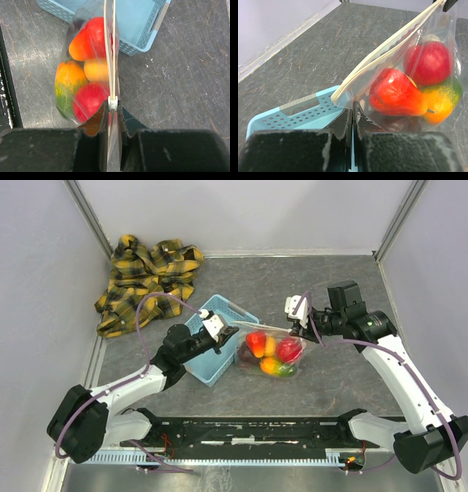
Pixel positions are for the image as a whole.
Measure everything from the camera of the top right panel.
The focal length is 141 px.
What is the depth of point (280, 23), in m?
0.560
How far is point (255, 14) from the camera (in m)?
0.482
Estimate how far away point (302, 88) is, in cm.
42.6
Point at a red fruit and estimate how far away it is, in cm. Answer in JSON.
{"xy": [396, 94], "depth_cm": 16.8}
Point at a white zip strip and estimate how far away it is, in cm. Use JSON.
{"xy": [373, 63], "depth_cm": 13.5}
